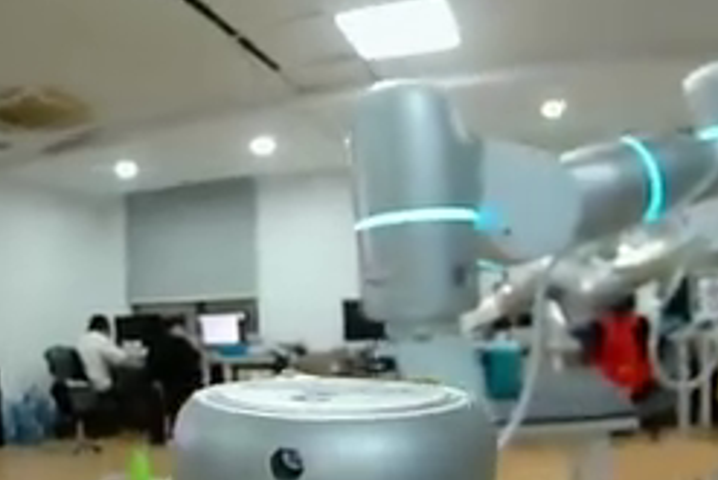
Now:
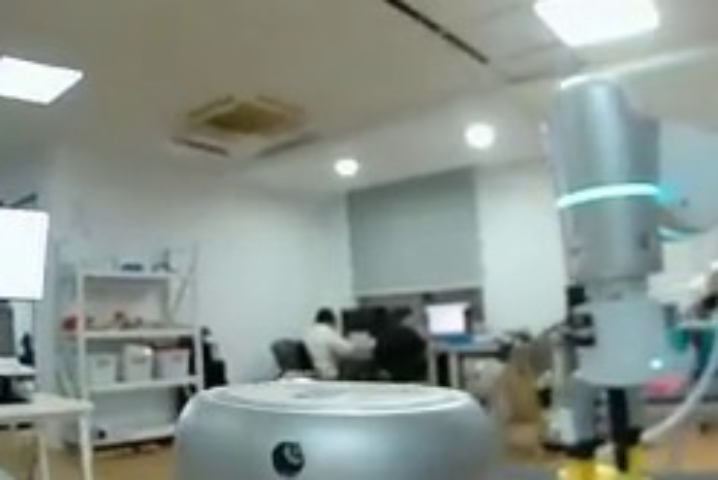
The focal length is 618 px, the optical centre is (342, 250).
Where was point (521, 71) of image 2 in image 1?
[312, 81]
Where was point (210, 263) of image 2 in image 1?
out of view
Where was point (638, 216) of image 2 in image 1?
[453, 243]
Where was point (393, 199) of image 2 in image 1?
[172, 204]
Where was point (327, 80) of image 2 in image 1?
[114, 77]
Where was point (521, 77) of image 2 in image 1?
[312, 87]
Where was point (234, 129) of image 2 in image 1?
[17, 123]
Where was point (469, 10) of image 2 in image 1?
[268, 15]
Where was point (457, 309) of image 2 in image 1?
[232, 320]
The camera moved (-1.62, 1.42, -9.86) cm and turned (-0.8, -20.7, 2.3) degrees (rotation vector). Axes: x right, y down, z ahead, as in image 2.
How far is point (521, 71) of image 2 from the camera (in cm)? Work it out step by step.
Match in image 1: (312, 81)
Lens distortion: too large to triangulate
Depth ≈ 397.6 cm
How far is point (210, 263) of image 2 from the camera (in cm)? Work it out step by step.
Match in image 1: out of view, so can't triangulate
Depth ≈ 573.0 cm
